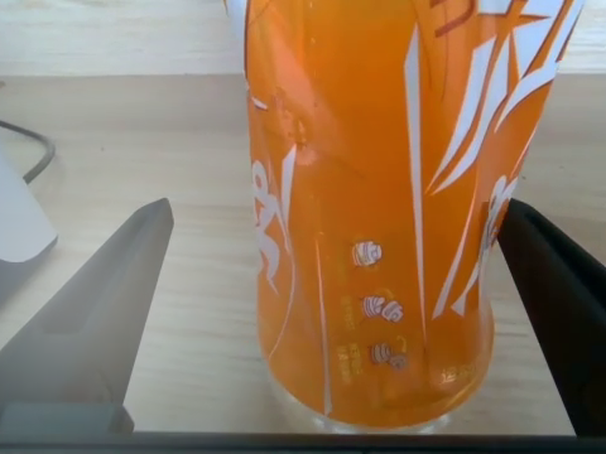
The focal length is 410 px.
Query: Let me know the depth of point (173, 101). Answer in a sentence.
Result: Its depth is about 15 inches.
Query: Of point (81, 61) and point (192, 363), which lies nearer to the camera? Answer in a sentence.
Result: That's point (192, 363).
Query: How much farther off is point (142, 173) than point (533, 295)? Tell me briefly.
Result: Just about 7 inches.
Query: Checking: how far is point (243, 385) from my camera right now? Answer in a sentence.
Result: It's roughly 6 inches from the lens.
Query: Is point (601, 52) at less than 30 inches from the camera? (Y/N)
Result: Y
